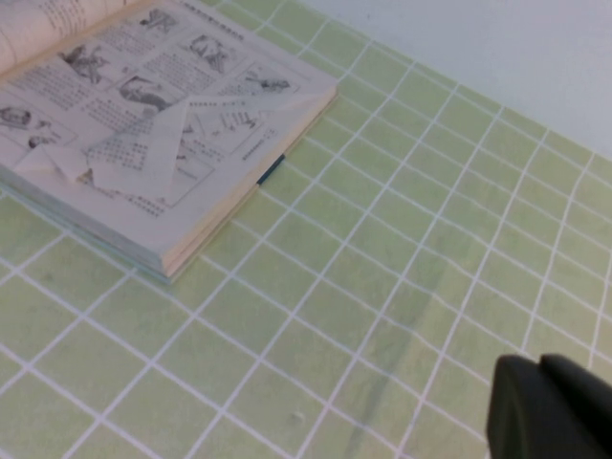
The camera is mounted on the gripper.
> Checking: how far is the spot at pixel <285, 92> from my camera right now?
18.7 inches.
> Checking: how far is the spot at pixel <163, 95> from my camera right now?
17.1 inches.
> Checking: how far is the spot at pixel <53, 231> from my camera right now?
13.9 inches.
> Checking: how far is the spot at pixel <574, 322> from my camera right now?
17.1 inches.
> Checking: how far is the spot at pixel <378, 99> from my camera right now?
20.9 inches.
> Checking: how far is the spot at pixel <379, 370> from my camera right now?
14.2 inches.
